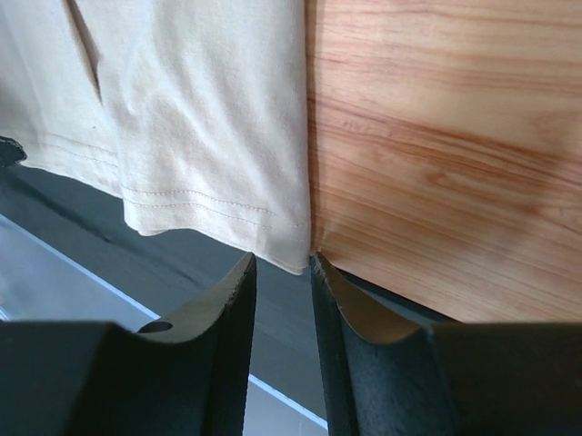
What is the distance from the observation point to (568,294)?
0.102 meters

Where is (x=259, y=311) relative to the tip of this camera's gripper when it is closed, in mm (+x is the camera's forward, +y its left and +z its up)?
(40, 14, -30)

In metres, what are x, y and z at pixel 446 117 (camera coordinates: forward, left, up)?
(0.096, -0.044, 0.027)

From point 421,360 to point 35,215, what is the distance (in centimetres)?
35.6

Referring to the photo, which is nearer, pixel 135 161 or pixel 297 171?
pixel 297 171

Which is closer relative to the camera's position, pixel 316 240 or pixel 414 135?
pixel 414 135

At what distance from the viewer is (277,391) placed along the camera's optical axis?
0.727 ft

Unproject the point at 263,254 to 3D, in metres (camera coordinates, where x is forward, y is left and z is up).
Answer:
(0.157, 0.011, -0.017)

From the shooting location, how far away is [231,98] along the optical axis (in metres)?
0.128

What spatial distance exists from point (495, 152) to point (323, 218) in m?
0.063

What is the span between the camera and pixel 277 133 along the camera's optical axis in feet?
0.407

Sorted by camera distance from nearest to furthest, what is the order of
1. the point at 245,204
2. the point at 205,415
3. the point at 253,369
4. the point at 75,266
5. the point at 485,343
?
the point at 485,343 < the point at 205,415 < the point at 245,204 < the point at 253,369 < the point at 75,266

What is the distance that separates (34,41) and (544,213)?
0.237m

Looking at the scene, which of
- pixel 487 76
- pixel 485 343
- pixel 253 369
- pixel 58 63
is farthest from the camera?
pixel 253 369

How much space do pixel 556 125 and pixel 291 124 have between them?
74 millimetres

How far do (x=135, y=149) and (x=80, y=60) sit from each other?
0.167 ft

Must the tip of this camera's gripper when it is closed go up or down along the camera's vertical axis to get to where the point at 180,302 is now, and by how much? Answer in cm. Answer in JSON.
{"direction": "down", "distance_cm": 3.7}

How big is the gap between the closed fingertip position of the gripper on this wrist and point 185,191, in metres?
0.057

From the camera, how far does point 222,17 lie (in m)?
0.116

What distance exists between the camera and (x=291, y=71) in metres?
0.111

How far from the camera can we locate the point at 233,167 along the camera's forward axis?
0.472 ft

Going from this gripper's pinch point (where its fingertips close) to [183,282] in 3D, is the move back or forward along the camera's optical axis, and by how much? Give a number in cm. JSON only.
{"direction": "forward", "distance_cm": 7.0}

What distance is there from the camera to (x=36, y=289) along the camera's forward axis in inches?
17.23

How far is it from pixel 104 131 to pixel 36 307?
0.437m

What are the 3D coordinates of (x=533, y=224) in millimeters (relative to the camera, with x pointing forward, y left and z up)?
(98, -69, -2)

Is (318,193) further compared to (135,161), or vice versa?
(135,161)

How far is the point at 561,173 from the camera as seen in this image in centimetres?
8.8
